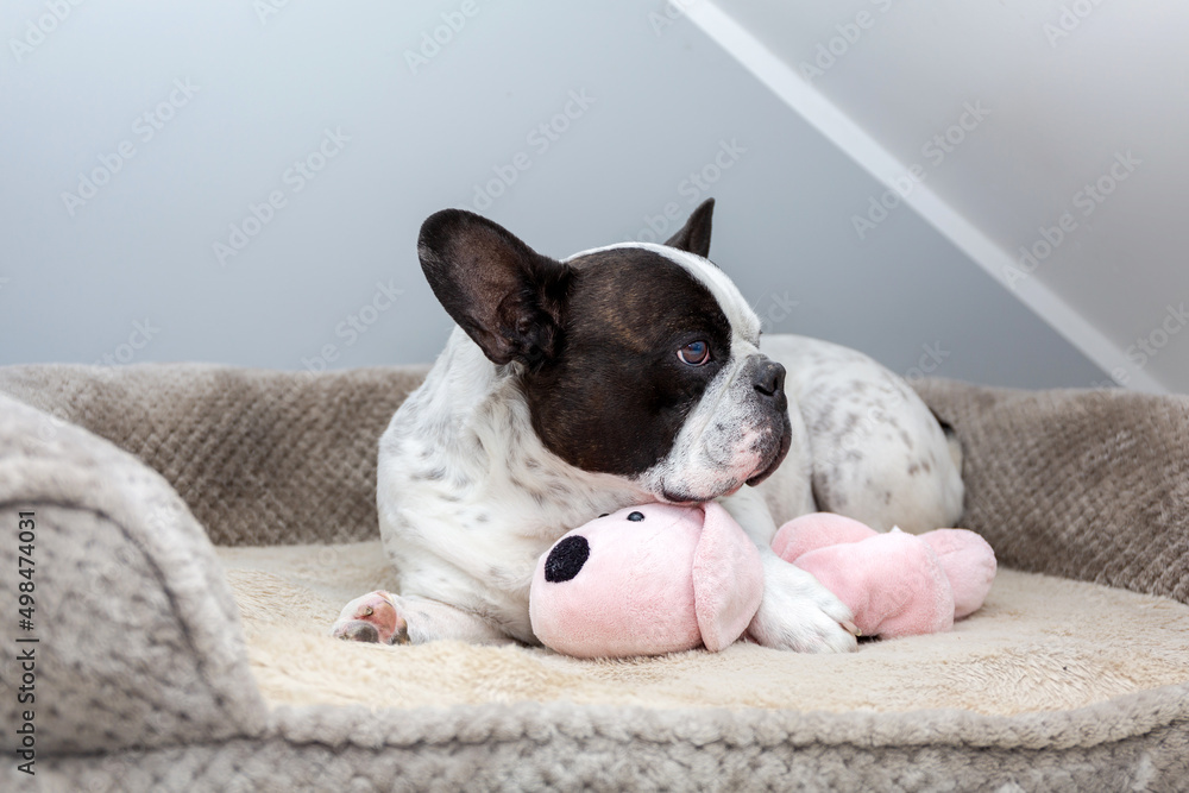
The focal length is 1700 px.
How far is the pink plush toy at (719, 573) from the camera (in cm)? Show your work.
Edge pixels: (531, 579), (994, 579)
Physical size ≈ 29.4 cm
Apparent size = 994 - 531 = 463 px
Depth = focal length * physical size / apparent size = 1700 * 29.4 / 463 = 107.9 cm
